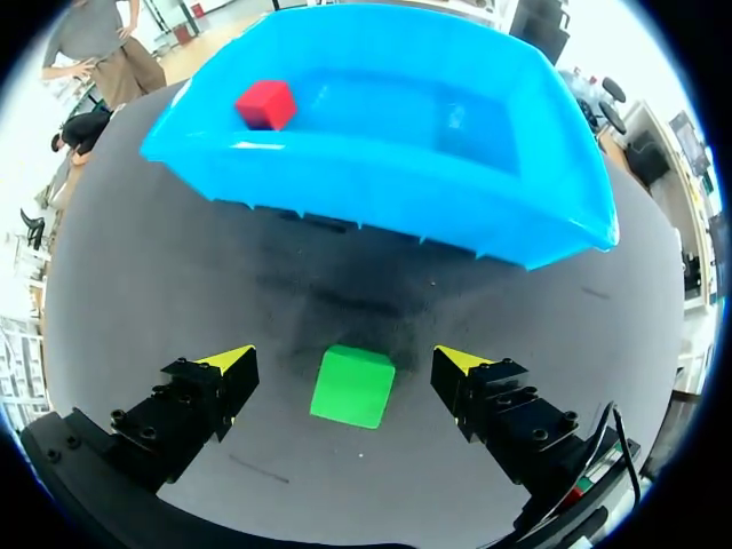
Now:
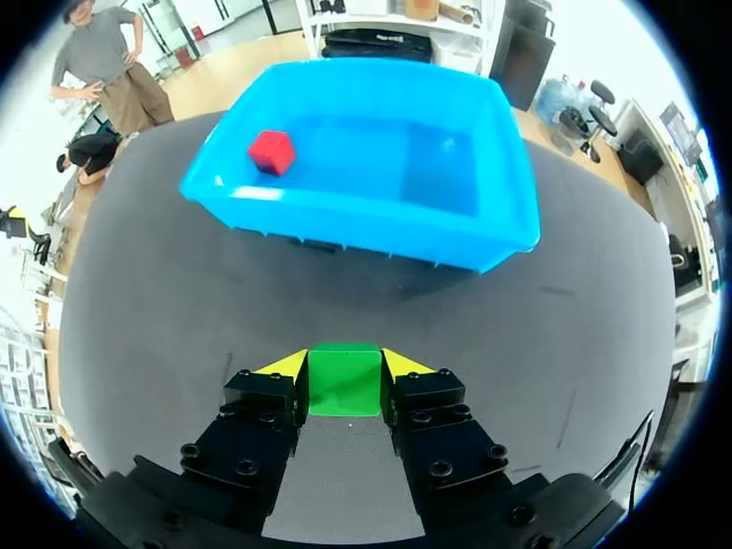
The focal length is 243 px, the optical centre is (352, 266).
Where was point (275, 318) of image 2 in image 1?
[264, 319]
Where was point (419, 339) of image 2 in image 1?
hidden
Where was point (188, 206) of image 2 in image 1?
[166, 177]
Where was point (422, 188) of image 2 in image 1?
[456, 155]
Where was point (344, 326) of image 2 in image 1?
[358, 332]
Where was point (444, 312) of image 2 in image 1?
[484, 315]
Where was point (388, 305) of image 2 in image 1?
[416, 305]
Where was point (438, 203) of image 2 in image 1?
hidden
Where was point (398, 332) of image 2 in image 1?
[428, 340]
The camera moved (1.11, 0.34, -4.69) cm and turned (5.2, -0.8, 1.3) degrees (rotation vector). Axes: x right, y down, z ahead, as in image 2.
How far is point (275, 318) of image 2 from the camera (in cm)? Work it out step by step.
Same point in image 1: (264, 319)
Lens distortion: small
Without the rotation = (264, 319) rotated by (-5.2, 0.8, -1.3) degrees = (267, 344)
Parallax in y = 344 - 318 = 26 px
Pixels from centre = 344 - 266 = 78 px
Depth = (focal length · move down - pixels from centre · move ahead) / parallax = (243 · 0.34 - 78 · (-4.69)) / 26 = (82.62 - (-365.82)) / 26 = 448.44 / 26 = 17.2 cm
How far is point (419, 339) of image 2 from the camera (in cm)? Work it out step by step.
Same point in image 1: hidden, so can't triangulate
Depth ≈ 16.0 cm
